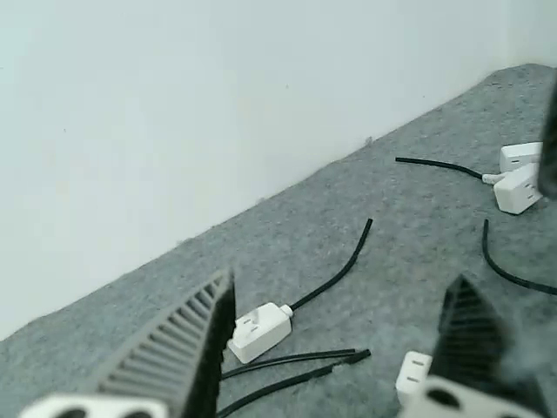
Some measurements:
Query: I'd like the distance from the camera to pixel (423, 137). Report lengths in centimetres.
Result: 54.9 cm
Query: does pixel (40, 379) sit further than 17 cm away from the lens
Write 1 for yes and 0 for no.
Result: 1
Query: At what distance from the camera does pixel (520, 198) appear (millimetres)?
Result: 356 mm
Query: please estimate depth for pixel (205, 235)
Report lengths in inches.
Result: 19.7 in
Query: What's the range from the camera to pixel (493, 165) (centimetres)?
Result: 44.1 cm
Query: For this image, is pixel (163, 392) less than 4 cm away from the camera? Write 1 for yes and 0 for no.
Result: 0
